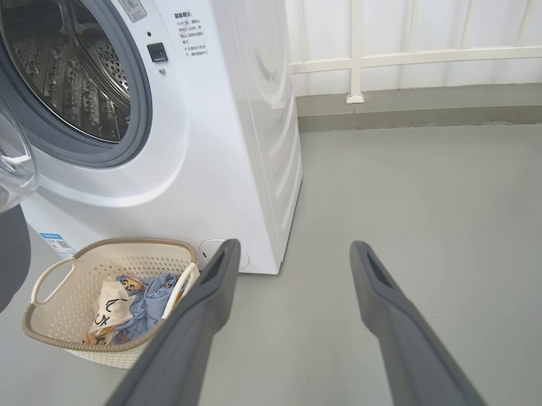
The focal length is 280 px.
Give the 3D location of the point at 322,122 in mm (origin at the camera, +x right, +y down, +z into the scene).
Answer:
(202, -318, 1097)

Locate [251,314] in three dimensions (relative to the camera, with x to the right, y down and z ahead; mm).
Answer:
(-37, 215, 546)

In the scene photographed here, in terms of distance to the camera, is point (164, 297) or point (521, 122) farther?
point (521, 122)

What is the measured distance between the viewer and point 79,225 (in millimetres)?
608

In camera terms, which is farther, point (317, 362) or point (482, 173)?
point (482, 173)

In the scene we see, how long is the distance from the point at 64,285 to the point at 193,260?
26.3cm

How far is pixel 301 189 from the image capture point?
0.836 m

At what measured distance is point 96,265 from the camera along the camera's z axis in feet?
1.956

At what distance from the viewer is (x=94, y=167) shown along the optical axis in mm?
514

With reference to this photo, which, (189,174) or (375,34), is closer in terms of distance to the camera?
(189,174)

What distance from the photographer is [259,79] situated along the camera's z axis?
446 mm

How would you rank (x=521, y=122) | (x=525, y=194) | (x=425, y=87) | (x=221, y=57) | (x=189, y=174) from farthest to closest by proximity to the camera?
1. (x=425, y=87)
2. (x=521, y=122)
3. (x=525, y=194)
4. (x=189, y=174)
5. (x=221, y=57)

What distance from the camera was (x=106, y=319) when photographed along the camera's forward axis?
19.83 inches

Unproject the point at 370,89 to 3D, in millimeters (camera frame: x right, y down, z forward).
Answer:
(429, -489, 1183)

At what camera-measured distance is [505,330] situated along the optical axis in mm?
430

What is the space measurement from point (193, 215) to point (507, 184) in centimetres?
78.3

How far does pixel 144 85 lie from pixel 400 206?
0.616 metres

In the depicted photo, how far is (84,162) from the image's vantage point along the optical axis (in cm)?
50.5

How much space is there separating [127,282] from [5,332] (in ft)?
1.116

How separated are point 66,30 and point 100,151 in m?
0.329

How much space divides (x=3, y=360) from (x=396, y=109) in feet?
4.203

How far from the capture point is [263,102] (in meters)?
0.473

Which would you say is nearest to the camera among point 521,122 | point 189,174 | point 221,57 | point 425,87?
point 221,57
